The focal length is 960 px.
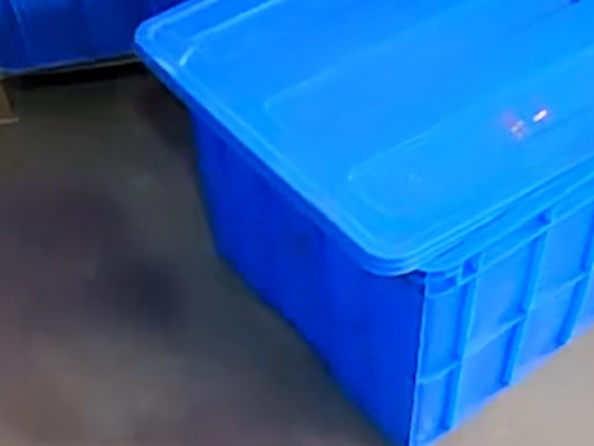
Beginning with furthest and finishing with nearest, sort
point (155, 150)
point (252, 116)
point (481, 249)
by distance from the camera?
point (155, 150), point (252, 116), point (481, 249)

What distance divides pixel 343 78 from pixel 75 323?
58.6cm

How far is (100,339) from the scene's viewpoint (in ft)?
4.643

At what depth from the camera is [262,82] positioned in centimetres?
114.9

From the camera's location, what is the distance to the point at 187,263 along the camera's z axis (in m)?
1.480

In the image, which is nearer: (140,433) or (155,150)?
(140,433)

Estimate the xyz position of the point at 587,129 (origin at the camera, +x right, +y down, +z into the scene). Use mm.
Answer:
(326, -105, 1092)

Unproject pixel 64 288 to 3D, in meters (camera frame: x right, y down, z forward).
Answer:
(-0.358, 0.102, 1.467)

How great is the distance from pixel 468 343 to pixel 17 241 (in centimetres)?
75.6

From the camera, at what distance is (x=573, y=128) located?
1.097 metres

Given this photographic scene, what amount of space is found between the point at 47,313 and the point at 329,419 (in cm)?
46.7

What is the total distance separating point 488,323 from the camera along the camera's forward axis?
1120 millimetres

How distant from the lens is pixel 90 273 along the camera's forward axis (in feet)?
4.857

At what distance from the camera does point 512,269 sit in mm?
1056

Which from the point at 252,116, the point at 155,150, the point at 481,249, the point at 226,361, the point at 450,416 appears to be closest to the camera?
the point at 481,249

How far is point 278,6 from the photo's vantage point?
1.195 meters

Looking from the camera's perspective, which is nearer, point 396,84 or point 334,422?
point 396,84

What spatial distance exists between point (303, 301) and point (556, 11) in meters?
0.525

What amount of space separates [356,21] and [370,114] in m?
0.140

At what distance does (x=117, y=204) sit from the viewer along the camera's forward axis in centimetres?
155.5

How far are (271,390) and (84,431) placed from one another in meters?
0.263

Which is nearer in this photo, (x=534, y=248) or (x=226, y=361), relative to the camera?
(x=534, y=248)

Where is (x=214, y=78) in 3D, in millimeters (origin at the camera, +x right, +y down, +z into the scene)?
(-101, -177, 1165)
